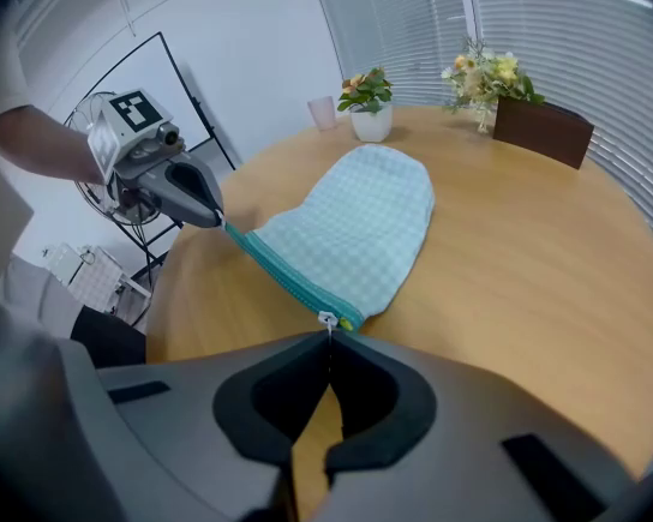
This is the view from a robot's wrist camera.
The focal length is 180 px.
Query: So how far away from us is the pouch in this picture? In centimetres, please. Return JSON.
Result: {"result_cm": 15.8}
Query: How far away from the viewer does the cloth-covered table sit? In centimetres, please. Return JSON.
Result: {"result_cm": null}
